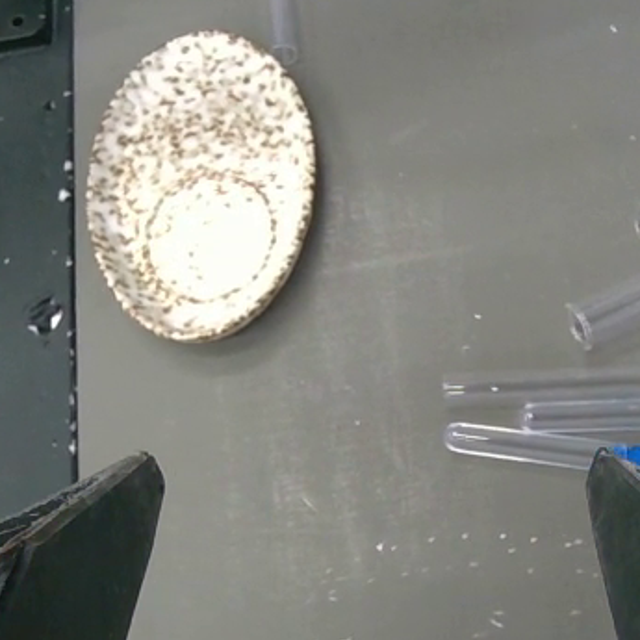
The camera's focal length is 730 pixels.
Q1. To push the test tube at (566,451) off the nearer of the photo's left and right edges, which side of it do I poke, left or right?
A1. left

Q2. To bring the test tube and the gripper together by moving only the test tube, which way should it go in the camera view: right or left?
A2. left

